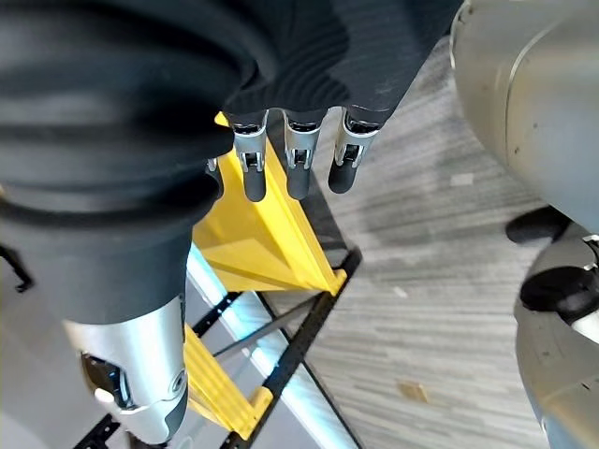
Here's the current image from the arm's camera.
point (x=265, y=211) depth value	66.0 cm
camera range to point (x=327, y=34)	6.5 cm
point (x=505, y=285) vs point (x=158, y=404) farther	Point (x=505, y=285)
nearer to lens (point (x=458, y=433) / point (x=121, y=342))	Point (x=121, y=342)
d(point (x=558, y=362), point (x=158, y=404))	30.6 cm
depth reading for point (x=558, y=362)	24.0 cm
